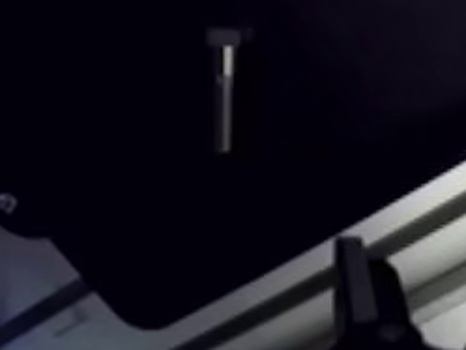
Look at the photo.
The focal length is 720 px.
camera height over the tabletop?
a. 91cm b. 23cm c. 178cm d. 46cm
b.
